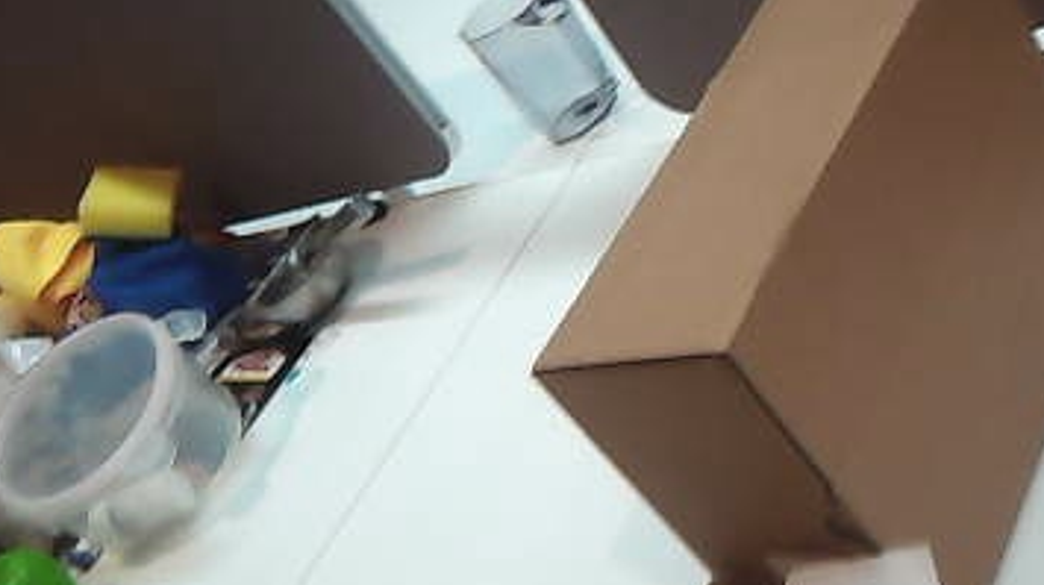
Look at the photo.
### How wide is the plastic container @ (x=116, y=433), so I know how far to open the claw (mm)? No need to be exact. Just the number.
155

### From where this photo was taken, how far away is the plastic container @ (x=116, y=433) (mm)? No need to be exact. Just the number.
984

